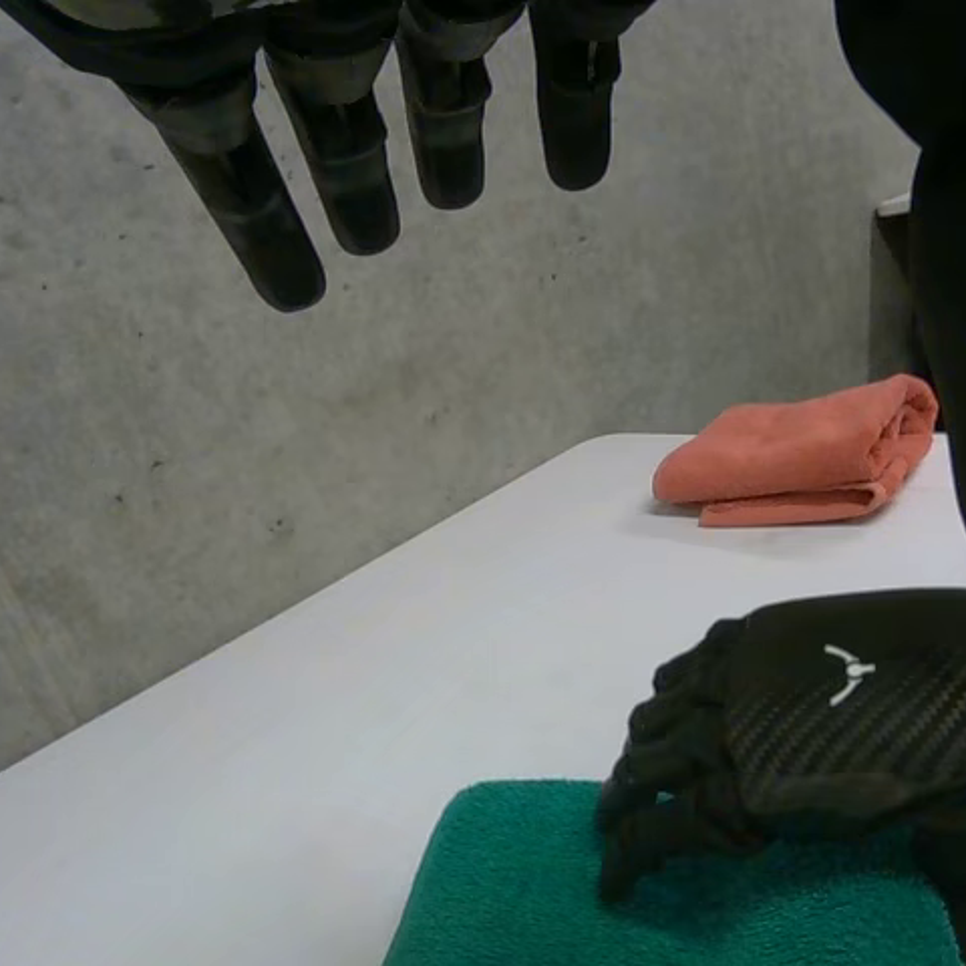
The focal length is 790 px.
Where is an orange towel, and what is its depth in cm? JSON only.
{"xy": [818, 461], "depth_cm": 60.7}
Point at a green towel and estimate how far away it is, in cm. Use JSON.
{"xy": [506, 886], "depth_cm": 28.4}
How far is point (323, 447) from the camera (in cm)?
75.7
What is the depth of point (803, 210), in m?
1.439
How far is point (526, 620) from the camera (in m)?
0.593
